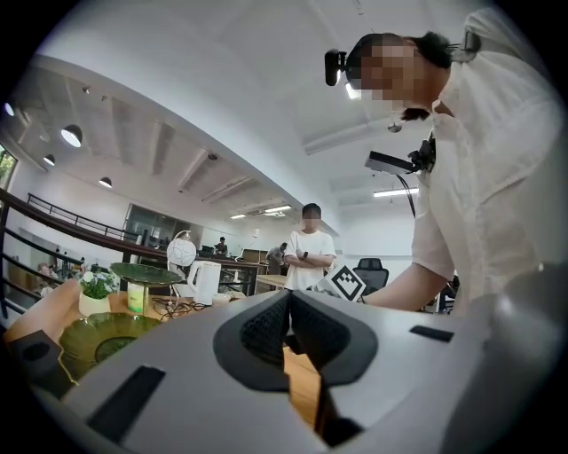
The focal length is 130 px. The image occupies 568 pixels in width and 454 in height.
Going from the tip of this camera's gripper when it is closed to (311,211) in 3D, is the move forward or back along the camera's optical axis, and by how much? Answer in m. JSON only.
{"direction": "forward", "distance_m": 1.220}

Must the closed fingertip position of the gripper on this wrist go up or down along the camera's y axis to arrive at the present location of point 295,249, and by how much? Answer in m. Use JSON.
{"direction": "down", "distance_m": 0.166}

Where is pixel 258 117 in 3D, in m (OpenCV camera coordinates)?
(-0.404, -1.632, 1.673)

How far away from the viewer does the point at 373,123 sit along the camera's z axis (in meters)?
1.729

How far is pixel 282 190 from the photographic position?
6.769ft

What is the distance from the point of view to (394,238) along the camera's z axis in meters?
3.319

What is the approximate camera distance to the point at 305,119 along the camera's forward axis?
6.873 ft

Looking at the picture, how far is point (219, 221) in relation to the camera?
5486 millimetres

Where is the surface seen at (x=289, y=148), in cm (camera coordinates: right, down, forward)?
(7.5, -142.7, 226.7)

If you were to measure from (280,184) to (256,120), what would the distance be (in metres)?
1.051

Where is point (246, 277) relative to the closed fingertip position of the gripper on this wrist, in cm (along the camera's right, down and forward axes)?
(-46.1, 53.9, 134.8)

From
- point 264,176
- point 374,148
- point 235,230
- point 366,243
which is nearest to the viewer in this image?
point 264,176

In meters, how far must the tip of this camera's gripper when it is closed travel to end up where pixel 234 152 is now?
1.645

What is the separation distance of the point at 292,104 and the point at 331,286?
107.75 inches

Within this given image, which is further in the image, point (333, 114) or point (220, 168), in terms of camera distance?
point (220, 168)

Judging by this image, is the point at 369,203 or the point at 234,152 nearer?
the point at 234,152

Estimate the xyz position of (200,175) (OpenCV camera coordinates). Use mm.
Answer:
(-2808, -1674, 3825)

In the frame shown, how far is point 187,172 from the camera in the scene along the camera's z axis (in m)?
3.652

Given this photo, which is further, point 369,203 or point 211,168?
point 369,203

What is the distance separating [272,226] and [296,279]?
454.7cm

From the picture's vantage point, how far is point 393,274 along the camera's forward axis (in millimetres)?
3134

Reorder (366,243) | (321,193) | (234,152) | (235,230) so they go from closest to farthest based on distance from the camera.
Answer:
(234,152) < (321,193) < (366,243) < (235,230)

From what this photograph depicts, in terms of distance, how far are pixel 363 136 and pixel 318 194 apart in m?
1.561

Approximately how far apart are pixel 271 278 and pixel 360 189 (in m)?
3.360

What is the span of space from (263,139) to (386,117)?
2.157 meters

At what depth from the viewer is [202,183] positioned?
424.6cm

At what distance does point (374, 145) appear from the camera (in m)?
2.203
